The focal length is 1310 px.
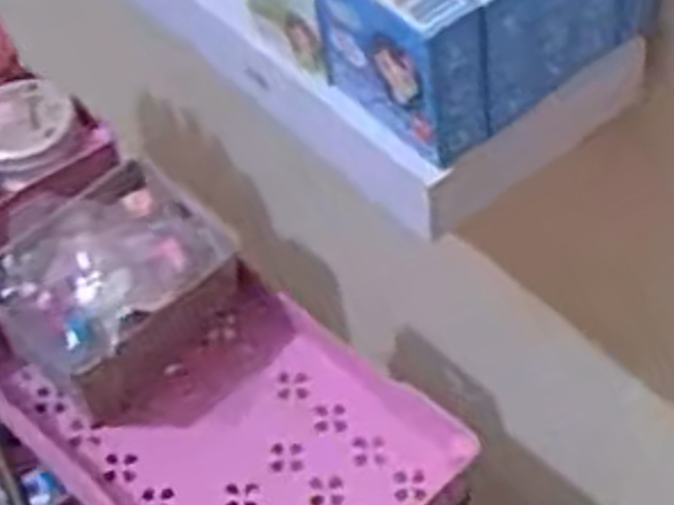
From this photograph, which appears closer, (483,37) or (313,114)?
(483,37)

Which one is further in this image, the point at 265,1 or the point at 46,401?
the point at 46,401

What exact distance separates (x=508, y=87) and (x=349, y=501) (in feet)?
0.96

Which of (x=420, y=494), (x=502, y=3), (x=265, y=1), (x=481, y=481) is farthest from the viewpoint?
(x=481, y=481)

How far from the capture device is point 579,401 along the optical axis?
1.01 metres

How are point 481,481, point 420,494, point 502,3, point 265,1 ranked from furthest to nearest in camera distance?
point 481,481
point 420,494
point 265,1
point 502,3

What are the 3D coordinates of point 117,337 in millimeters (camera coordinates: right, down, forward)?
(-129, 50, 777)

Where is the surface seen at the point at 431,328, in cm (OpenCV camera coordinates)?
(7.8, 6.3, 107.7)

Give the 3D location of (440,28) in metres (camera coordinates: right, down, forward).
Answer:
(0.044, -0.096, 0.556)

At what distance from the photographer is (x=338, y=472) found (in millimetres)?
791

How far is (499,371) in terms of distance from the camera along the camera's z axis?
3.445 feet

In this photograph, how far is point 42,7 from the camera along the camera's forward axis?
2.07 meters

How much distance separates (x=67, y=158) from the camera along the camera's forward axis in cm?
88.8

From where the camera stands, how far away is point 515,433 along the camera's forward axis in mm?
1045

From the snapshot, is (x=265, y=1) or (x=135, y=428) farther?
(x=135, y=428)

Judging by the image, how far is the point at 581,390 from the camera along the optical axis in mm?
1011

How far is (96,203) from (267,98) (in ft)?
0.62

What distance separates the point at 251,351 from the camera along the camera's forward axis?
2.739ft

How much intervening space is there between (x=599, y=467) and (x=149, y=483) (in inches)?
14.72

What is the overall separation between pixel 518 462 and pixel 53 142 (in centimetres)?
43.2

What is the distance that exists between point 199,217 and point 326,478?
18.7 centimetres

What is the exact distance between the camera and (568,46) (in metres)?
0.62

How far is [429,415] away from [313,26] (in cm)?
27.6
